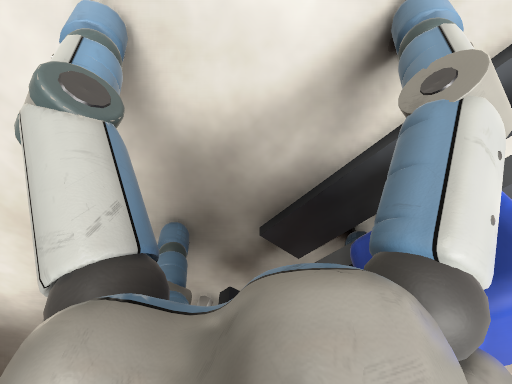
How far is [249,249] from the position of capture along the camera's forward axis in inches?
8.64

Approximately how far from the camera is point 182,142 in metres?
0.153

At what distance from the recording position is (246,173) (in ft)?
0.550

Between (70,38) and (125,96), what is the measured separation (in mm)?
55

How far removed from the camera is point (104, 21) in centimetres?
9.7

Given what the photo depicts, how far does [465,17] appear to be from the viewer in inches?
4.43

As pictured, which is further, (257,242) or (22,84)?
(257,242)

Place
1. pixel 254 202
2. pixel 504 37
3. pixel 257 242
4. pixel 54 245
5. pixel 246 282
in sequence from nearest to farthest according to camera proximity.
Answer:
pixel 54 245 → pixel 504 37 → pixel 254 202 → pixel 257 242 → pixel 246 282

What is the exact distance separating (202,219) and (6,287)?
0.234 meters

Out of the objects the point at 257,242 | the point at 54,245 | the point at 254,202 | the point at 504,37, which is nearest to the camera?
the point at 54,245

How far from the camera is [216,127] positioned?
0.147 m

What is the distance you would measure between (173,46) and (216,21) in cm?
2.3

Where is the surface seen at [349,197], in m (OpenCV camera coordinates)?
(0.061, 0.004, 0.170)

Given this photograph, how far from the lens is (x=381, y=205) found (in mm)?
62

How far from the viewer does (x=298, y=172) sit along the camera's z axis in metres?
0.167

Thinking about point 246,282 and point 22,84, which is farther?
point 246,282

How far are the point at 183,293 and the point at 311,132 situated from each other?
0.116 metres

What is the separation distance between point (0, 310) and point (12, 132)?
0.269m

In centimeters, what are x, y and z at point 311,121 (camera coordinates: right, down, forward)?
(3.1, -3.9, 14.4)

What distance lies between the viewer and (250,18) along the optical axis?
11.3 centimetres

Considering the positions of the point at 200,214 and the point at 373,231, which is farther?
the point at 200,214

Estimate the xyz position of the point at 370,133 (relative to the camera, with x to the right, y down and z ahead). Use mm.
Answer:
(65, -33, 149)

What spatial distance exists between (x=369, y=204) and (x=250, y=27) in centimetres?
12.7
